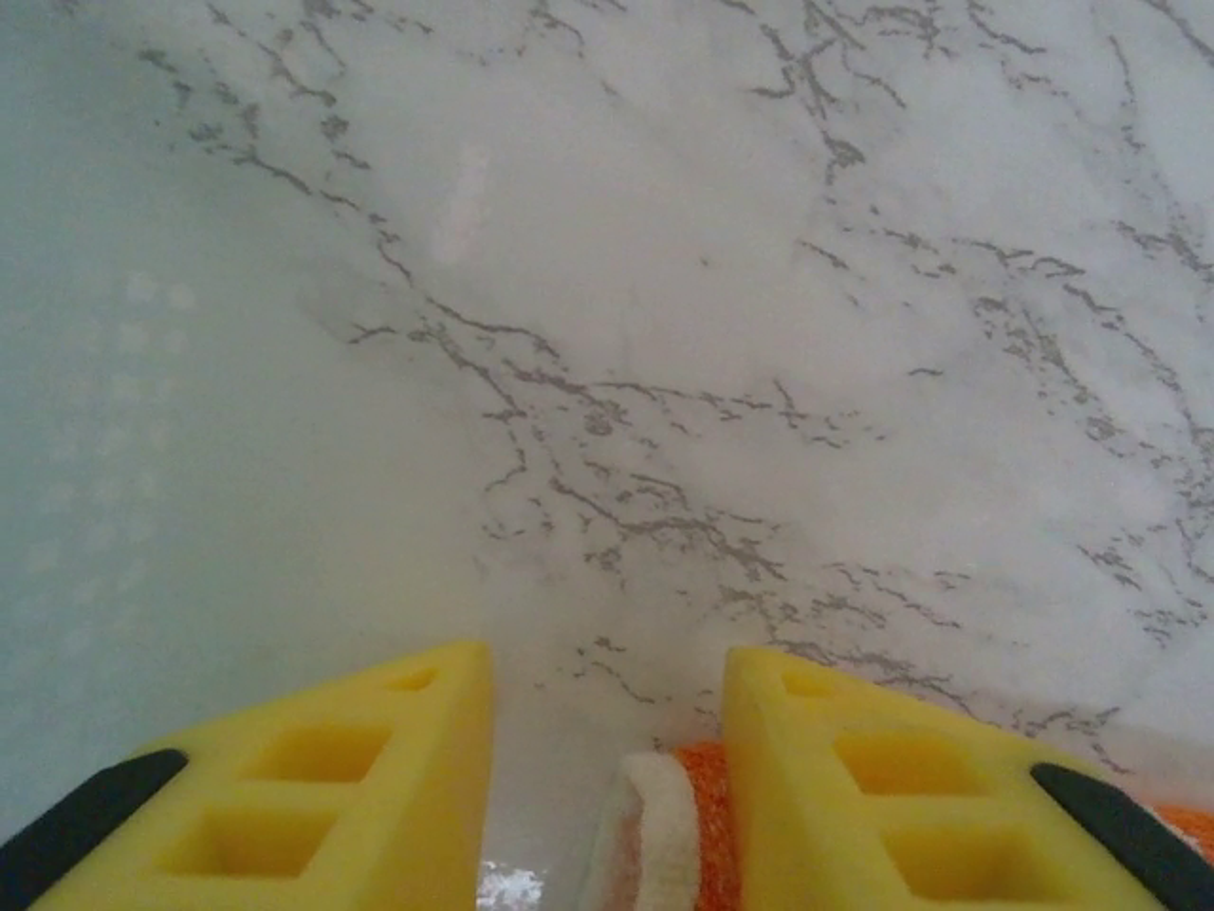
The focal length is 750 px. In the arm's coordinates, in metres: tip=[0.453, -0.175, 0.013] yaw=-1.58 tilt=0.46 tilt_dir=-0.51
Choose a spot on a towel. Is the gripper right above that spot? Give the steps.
Towel: at (664, 855)
Where the gripper would land: (609, 679)
Offset right in the picture ≈ 0.004 m
Offset up in the picture ≈ -0.017 m
Picture right, in the arm's axes = (cos(yaw), sin(yaw)) = (cos(-1.58), sin(-1.58)) = (-0.009, -1.000)
Picture up, in the arm's axes = (-sin(yaw), cos(yaw)) = (1.000, -0.009)
Move = offset right × picture right + offset up × picture up = 0.004 × (-0.009, -1.000) + (-0.017) × (1.000, -0.009) = (-0.017, -0.004) m
Target = tip + move = (0.453, -0.175) + (-0.017, -0.004) = (0.436, -0.179) m
Distance to move = √((-0.017)² + (-0.004)²) = 0.017 m
Lined up (within 0.02 m)? 0.017 < 0.02, so yes
